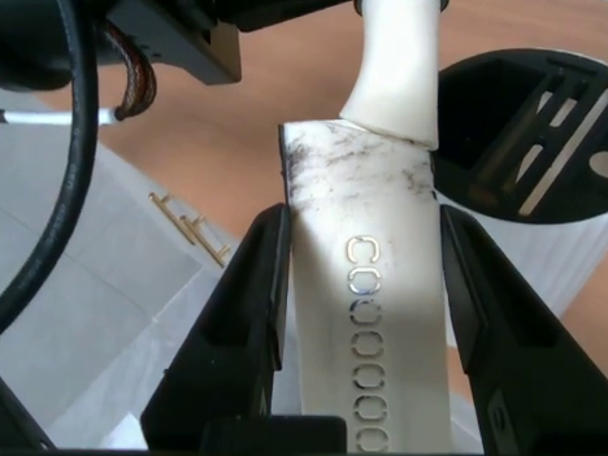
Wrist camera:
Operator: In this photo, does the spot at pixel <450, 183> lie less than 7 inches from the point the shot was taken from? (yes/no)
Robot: no
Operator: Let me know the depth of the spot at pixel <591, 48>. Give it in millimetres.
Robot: Looks like 575 millimetres.
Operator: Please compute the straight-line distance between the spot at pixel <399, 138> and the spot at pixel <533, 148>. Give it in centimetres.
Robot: About 16.8 centimetres apart.
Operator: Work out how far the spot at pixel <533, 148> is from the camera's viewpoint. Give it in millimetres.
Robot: The depth is 246 millimetres.
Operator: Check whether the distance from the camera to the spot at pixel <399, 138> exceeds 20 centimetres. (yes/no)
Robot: no
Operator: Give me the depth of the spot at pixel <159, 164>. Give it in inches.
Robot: The depth is 25.6 inches.
